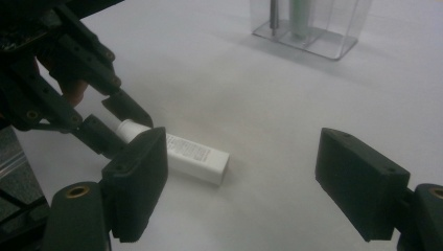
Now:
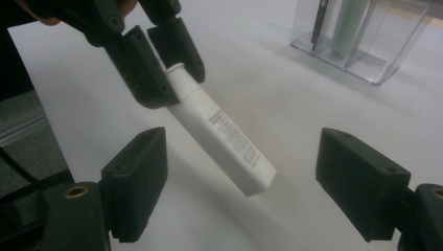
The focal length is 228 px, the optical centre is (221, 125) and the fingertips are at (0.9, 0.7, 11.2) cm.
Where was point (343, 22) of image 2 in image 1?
[295, 3]
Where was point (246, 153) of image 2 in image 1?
[196, 154]
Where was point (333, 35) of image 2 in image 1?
[289, 17]
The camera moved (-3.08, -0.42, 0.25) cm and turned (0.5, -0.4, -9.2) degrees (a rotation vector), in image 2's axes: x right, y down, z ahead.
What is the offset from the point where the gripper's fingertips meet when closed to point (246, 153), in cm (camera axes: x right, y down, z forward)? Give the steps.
Match in image 1: (196, 154)
Lens distortion: small
Corrected for the turn = (196, 154) rotated by (-0.5, 0.4, 9.2) degrees = (193, 152)
Disparity in x = 193 - 246 = -53 px
Pixels from centre = 193 - 221 = -28 px
Depth = (focal length * move right - pixels from centre * move ahead) / disparity = (228 * (-3.08) - (-28) * 0.25) / (-53) = (-702.24 - (-7)) / (-53) = -695.24 / (-53) = 13.1 cm
Right of the camera = (x - centre x) * depth / focal length = (246 - 221) * 13.1 / 228 = 1.4 cm
Down from the camera = (y - centre y) * depth / focal length = (153 - 125) * 13.1 / 228 = 1.6 cm
From the fingertips = (right, down, depth) - fingertips = (1.4, 1.6, 13.1) - (0.9, 0.7, 11.2) = (0.5, 0.9, 1.9) cm
Would closing now pinch that exact spot? maybe
